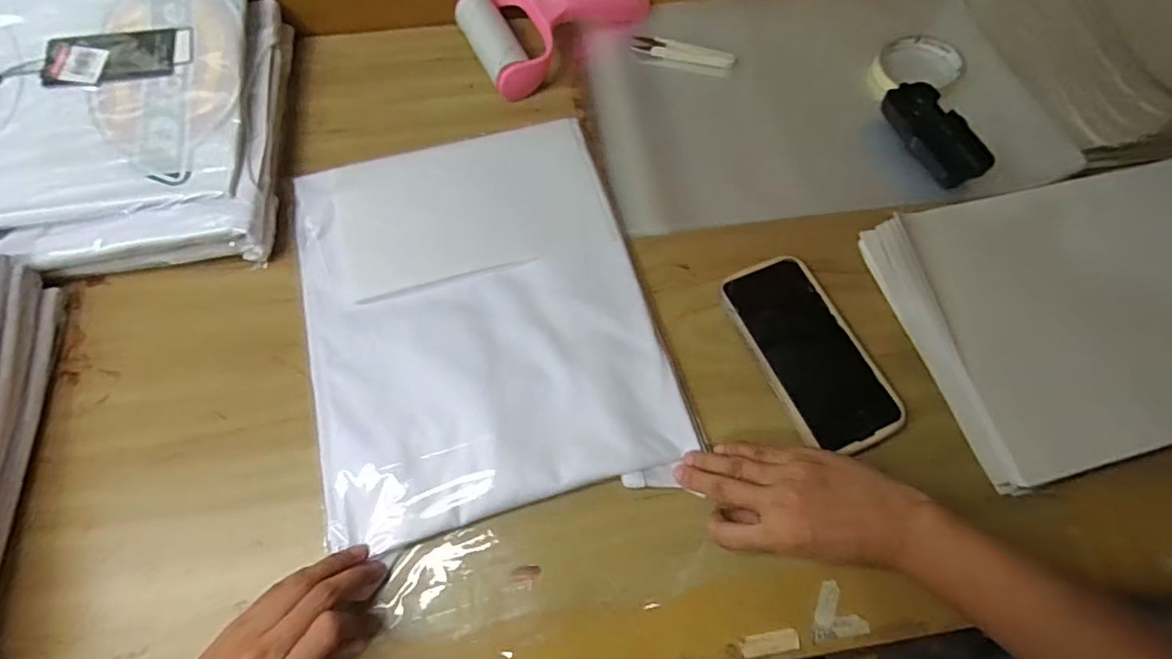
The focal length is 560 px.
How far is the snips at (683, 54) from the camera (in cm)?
56.7
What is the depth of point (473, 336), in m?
0.44
